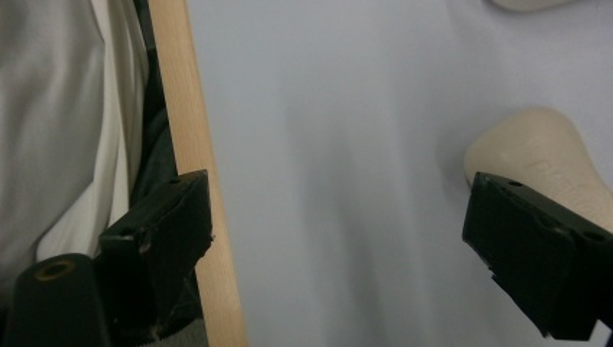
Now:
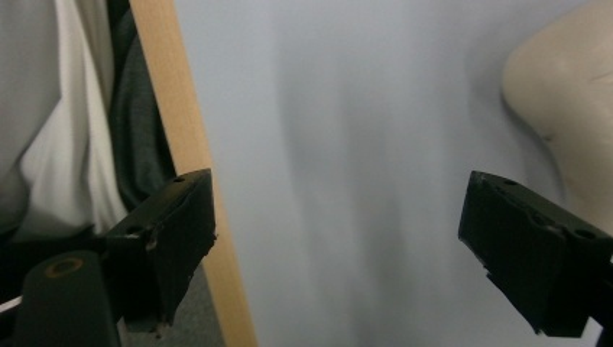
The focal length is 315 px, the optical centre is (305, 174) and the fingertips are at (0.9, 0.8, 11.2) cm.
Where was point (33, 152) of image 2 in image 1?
[54, 233]
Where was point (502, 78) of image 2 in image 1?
[464, 166]
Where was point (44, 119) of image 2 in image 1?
[71, 202]
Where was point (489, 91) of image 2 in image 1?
[457, 176]
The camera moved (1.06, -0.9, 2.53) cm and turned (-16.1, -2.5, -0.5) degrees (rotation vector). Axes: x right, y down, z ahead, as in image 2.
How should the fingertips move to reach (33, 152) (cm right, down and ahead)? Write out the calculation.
In image 1: (54, 233)
Lens distortion: small
With the camera's turn undone = (54, 233) rotated by (16.1, 2.5, 0.5) degrees = (78, 141)
Shift in x = 78 - 33 = 45 px
Pixels from centre = 78 - 305 = -227 px
Depth = (focal length * move right - pixels from centre * move ahead) / shift = (315 * 1.06 - (-227) * 2.53) / 45 = (333.9 - (-574.31)) / 45 = 908.21 / 45 = 20.2 cm
Right of the camera ~ -17.6 cm
Down from the camera ~ -1.4 cm
From the fingertips = (right, down, depth) - fingertips = (-17.6, -1.4, 20.2) - (0.9, 0.8, 11.2) = (-18.5, -2.2, 9.0) cm
Between the fingers? no
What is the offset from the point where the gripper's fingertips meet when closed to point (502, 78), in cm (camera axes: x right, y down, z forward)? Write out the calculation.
In image 1: (464, 166)
Lens distortion: small, but the point shifts too little to triangulate reliably
Depth by eye ~ 12.0 cm
Right of the camera = (x - centre x) * depth / focal length = (502 - 305) * 12.0 / 315 = 7.5 cm
Down from the camera = (y - centre y) * depth / focal length = (78 - 174) * 12.0 / 315 = -3.7 cm
From the fingertips = (right, down, depth) - fingertips = (7.5, -3.7, 12.0) - (0.9, 0.8, 11.2) = (6.6, -4.5, 0.8) cm
Between the fingers? no
